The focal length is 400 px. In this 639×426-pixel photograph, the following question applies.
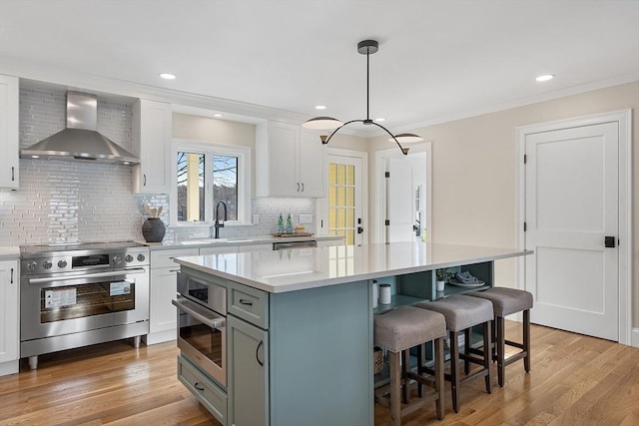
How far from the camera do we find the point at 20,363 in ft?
10.7

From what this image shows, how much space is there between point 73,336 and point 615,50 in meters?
4.91

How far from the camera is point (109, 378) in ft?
9.80

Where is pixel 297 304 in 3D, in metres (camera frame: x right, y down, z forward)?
(-0.10, 0.43, 1.87)

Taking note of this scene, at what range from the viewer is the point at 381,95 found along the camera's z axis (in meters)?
4.33

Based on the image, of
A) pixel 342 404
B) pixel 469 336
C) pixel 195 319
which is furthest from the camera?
pixel 469 336

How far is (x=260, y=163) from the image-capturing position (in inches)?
202

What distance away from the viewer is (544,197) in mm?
4285

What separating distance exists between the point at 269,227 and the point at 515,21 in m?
3.66

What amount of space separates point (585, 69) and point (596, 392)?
2657 mm

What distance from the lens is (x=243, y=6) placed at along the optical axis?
2463mm

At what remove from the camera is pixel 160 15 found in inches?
101

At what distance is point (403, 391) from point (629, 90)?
3445 mm

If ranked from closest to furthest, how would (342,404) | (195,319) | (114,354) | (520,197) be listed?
(342,404), (195,319), (114,354), (520,197)

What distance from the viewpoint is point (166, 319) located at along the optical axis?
3.81 m

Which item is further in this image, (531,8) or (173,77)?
(173,77)

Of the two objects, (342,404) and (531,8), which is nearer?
(342,404)

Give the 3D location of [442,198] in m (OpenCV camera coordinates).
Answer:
(1.62, -0.20, 5.28)

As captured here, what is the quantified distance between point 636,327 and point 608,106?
207cm

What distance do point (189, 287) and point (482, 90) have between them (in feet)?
11.4

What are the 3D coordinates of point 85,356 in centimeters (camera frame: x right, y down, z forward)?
(-202, 124, 347)

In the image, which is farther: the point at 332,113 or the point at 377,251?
the point at 332,113

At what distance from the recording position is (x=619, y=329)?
147 inches
